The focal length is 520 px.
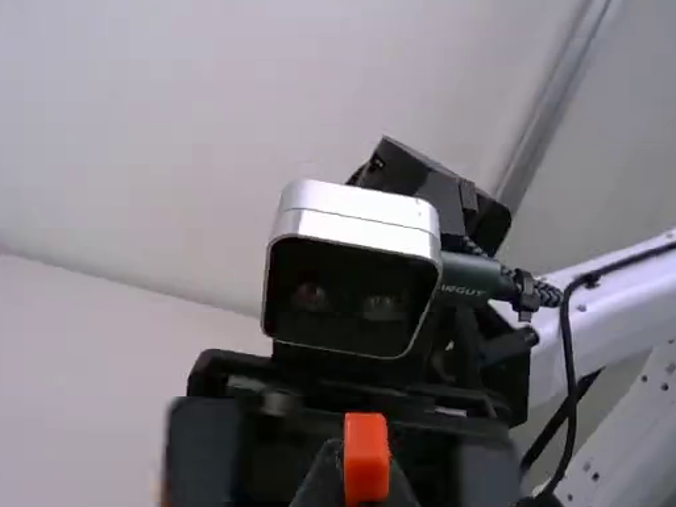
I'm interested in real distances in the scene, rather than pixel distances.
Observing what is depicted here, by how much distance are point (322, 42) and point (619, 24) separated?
44.6cm

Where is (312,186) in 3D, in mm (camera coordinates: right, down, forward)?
(-6, -17, 135)

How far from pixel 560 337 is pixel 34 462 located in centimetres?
54.3

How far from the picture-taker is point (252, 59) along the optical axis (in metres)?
0.790

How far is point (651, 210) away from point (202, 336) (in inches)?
31.92

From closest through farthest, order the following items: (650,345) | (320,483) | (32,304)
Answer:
(320,483) → (650,345) → (32,304)

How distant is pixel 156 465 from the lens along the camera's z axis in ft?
1.928

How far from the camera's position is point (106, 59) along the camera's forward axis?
0.781m

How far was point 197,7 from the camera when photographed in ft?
2.489

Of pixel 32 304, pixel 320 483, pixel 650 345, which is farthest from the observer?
pixel 32 304

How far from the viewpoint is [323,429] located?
0.157 m

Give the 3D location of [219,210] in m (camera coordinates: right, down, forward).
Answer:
(-0.201, -0.073, 0.883)

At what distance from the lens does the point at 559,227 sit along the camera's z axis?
90.0 cm

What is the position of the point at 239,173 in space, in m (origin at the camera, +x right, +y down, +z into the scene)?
(-0.162, -0.132, 0.859)

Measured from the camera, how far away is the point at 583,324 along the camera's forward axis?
11.40 inches

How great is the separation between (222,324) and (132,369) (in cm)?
20.6

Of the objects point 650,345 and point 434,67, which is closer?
point 650,345

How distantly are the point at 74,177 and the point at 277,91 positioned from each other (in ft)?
1.182

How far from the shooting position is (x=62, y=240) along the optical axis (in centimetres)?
89.1

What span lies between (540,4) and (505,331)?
26.77 inches

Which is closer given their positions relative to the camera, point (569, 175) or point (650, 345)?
point (650, 345)

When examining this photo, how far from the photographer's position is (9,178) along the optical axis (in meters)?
0.842

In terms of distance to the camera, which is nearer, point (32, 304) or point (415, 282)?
point (415, 282)
